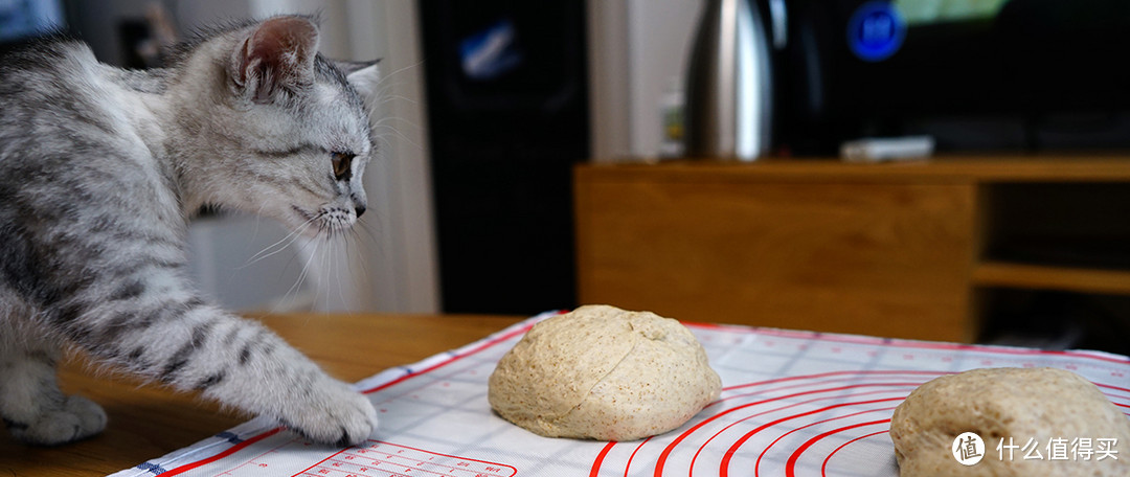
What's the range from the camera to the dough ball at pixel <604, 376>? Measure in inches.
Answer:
roughly 18.5 inches
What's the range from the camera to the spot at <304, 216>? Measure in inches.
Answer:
roughly 19.4 inches
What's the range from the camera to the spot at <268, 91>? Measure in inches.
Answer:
roughly 18.4 inches
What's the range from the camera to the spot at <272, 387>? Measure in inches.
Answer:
roughly 17.4 inches
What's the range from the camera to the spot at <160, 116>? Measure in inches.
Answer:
roughly 18.6 inches
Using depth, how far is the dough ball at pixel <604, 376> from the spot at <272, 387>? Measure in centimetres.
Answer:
roughly 14.6 centimetres
